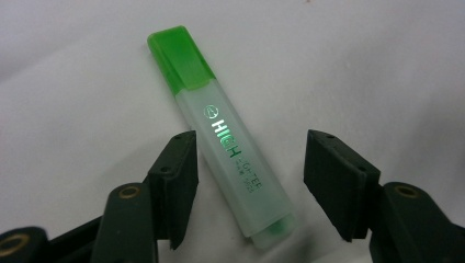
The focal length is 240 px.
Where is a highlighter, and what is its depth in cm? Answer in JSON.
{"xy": [222, 136], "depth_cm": 11.1}
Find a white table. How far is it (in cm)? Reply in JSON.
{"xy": [383, 66], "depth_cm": 16.5}
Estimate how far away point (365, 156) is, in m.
0.135
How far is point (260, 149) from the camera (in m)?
0.127
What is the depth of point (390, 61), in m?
0.167
